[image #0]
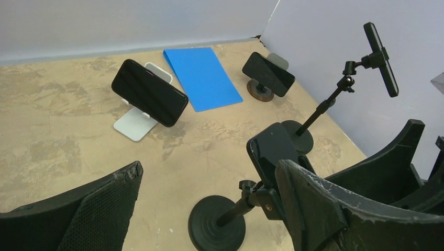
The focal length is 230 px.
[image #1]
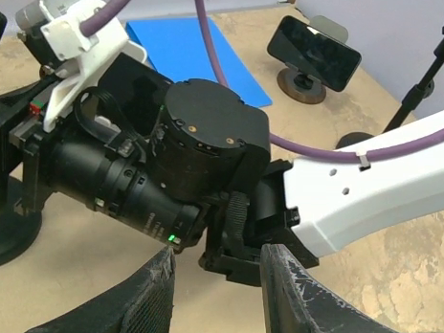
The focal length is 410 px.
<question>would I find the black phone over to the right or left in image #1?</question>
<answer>Right</answer>
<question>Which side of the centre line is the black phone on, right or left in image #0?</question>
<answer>Left</answer>
